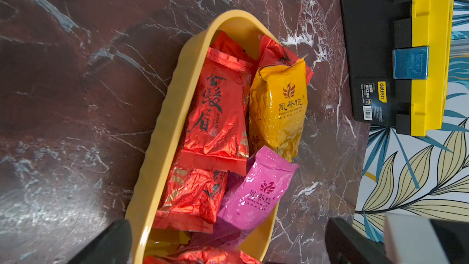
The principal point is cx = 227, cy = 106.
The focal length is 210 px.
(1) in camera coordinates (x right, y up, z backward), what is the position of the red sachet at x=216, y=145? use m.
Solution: -0.008, -0.027, -0.160
